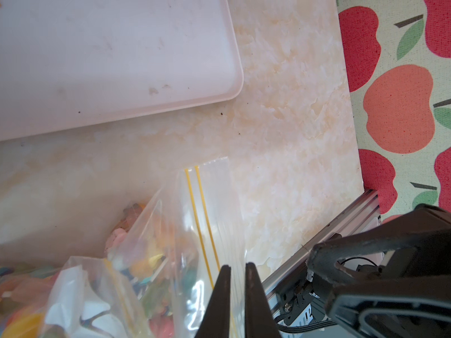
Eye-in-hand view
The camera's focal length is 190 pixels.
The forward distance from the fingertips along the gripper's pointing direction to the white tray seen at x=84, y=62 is 143 millimeters.
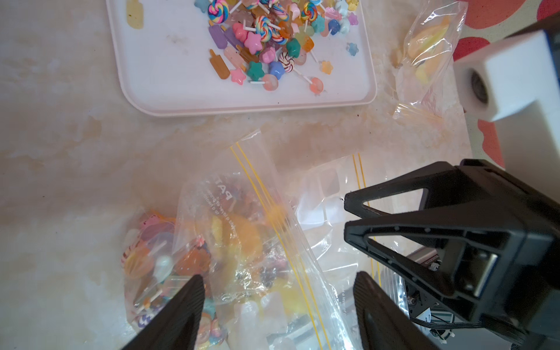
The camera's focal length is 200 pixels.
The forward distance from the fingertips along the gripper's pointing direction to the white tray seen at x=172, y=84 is 189 millimeters.
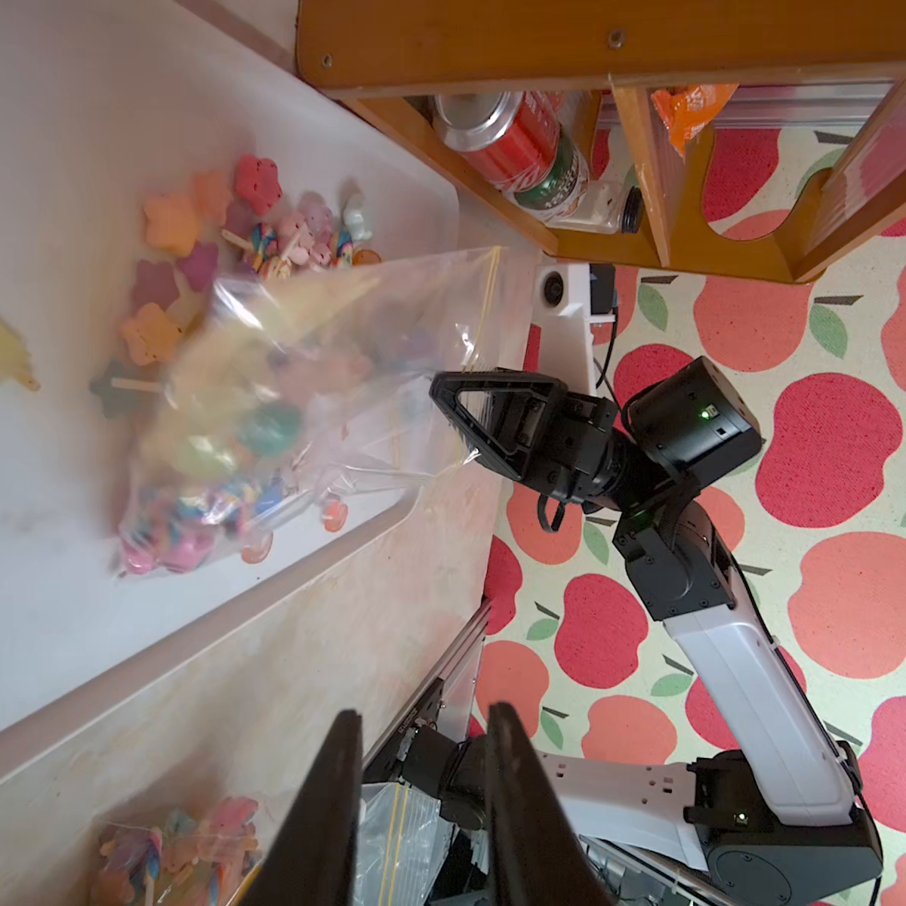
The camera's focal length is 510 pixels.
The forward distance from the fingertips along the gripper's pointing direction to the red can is 292 millimeters.
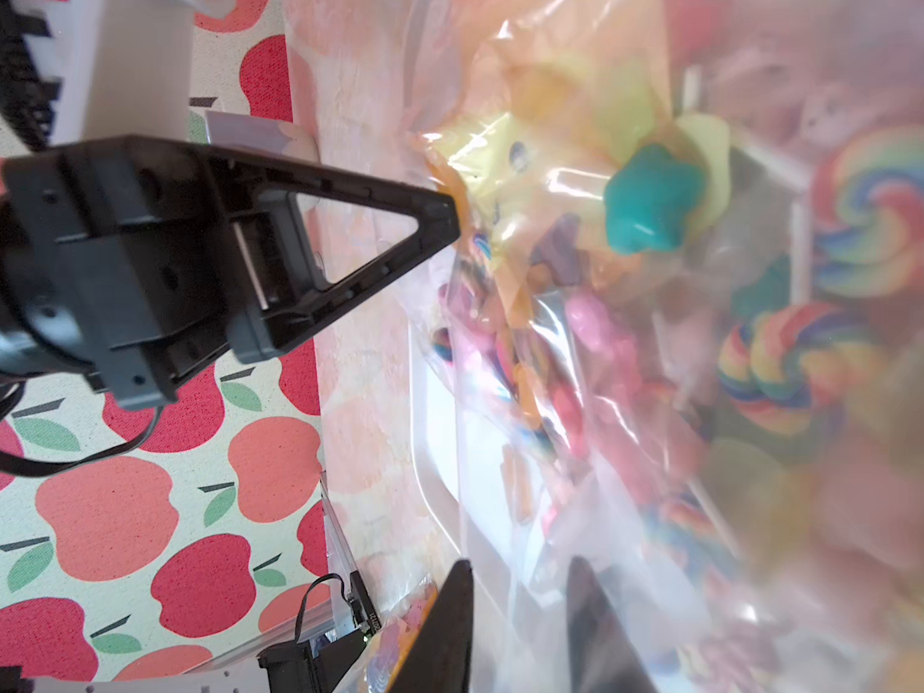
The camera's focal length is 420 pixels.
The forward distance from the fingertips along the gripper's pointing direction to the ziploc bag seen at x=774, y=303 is 13 millimeters.
